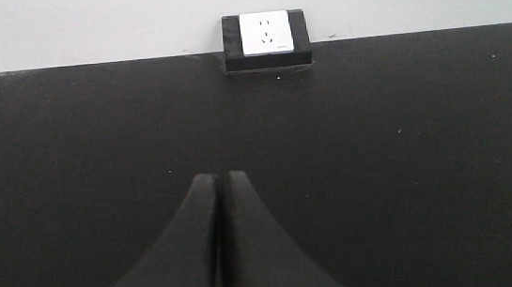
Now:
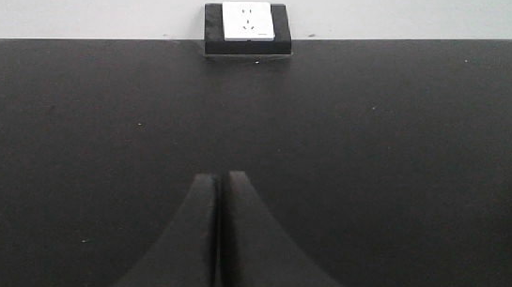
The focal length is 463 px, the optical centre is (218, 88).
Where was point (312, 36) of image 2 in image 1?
[332, 37]
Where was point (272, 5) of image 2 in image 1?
[290, 12]
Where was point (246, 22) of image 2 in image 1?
[264, 35]
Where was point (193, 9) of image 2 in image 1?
[210, 23]
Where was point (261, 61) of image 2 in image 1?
[282, 76]
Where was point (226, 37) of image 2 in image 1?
[246, 53]
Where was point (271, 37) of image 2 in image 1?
[291, 48]
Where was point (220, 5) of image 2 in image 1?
[236, 18]
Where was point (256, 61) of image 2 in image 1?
[278, 76]
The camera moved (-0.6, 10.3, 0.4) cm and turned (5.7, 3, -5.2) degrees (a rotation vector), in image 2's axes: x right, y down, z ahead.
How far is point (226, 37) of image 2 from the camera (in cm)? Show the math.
Same point in image 1: (246, 53)
Lens distortion: small
With the camera's turn undone = (246, 53) rotated by (-5.7, -3, 5.2) degrees = (223, 101)
Shift in y = 101 - 37 = 64 px
Pixels from centre = 101 - 88 = 13 px
Depth = (focal length * move down - pixels from centre * move ahead) / shift = (463 * 10.3 - 13 * 0.4) / 64 = (4768.9 - 5.2) / 64 = 4763.7 / 64 = 74.4 cm
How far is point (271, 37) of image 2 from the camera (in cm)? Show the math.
Same point in image 1: (291, 48)
Lens distortion: small
With the camera's turn undone = (291, 48) rotated by (-5.7, -3, 5.2) degrees = (267, 100)
Shift in y = 100 - 37 = 63 px
Pixels from centre = 100 - 88 = 12 px
Depth = (focal length * move down - pixels from centre * move ahead) / shift = (463 * 10.3 - 12 * 0.4) / 63 = (4768.9 - 4.8) / 63 = 4764.1 / 63 = 75.6 cm
